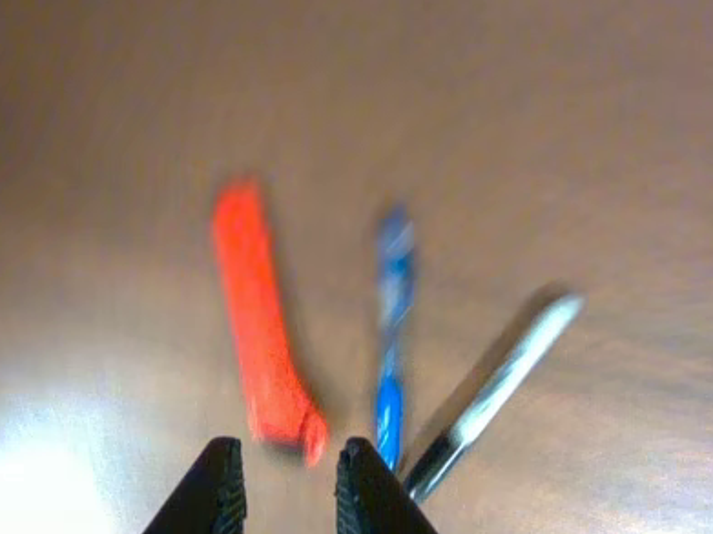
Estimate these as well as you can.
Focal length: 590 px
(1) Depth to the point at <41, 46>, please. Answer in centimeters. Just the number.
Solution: 32.7
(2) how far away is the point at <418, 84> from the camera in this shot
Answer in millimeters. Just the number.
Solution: 310
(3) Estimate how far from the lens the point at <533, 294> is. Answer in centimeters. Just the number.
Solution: 31.2
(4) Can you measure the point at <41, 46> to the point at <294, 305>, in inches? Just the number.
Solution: 8.4
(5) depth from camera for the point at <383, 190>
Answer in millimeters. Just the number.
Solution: 315
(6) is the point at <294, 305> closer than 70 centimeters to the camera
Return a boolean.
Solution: True
